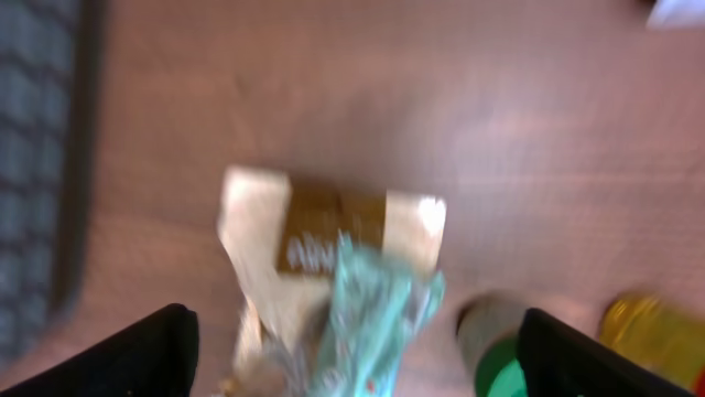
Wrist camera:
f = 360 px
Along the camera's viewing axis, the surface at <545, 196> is 25 cm out.
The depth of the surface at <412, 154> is 26 cm.
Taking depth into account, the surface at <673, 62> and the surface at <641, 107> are 3 cm apart.
